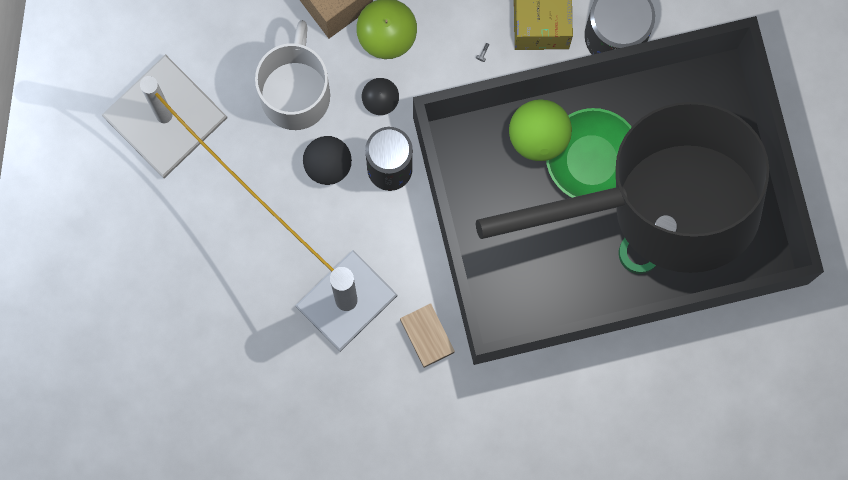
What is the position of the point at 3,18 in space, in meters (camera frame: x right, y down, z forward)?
(-0.474, -0.250, 2.978)

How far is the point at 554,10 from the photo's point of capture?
303.5cm

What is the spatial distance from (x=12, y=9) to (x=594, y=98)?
2.237 ft

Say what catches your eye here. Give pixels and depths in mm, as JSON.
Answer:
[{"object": "pot", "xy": [675, 180], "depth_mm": 3029}, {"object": "mug", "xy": [293, 84], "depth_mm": 3094}]

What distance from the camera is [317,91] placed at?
3.09 metres

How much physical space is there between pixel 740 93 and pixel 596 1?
22.2 cm

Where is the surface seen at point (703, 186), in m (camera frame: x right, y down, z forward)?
(0.320, -0.061, 3.023)

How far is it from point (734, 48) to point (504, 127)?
11.25 inches

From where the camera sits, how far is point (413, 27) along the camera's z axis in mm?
3058

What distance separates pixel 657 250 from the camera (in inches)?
116.13

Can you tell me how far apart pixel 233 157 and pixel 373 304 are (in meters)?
0.24

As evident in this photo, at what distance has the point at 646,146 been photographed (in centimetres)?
302.1

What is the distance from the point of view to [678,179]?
3029mm

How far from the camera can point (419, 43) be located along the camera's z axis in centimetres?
310.5

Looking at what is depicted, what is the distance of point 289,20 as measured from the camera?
122.37 inches
